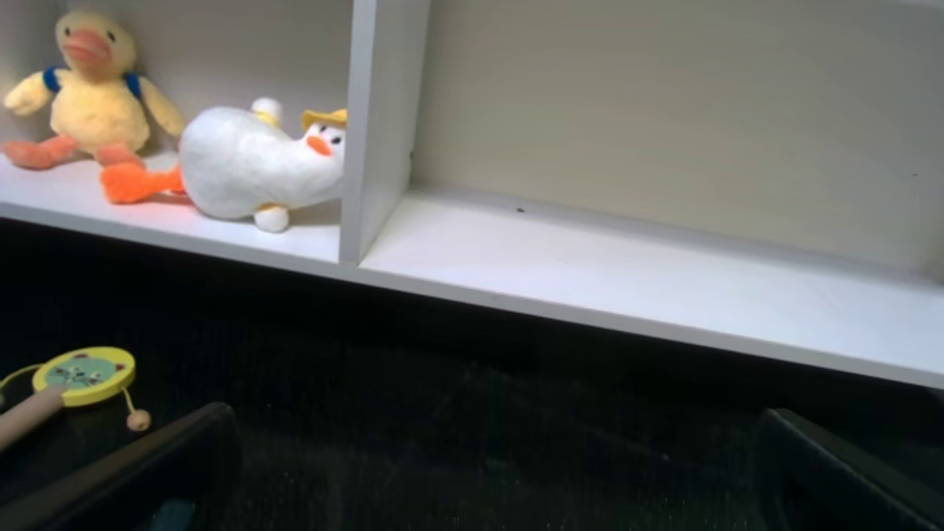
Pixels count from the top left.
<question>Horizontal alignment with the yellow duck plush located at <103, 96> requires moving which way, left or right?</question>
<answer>left</answer>
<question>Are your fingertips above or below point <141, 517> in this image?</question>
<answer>above</answer>
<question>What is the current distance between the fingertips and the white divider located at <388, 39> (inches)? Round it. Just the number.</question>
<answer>10</answer>
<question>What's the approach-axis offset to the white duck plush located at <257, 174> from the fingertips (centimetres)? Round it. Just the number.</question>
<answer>23</answer>
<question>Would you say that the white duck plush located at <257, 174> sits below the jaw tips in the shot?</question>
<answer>no</answer>
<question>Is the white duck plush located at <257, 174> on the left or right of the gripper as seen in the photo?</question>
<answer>left</answer>
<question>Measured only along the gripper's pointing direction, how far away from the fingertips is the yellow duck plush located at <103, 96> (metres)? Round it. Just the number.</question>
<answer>0.32</answer>
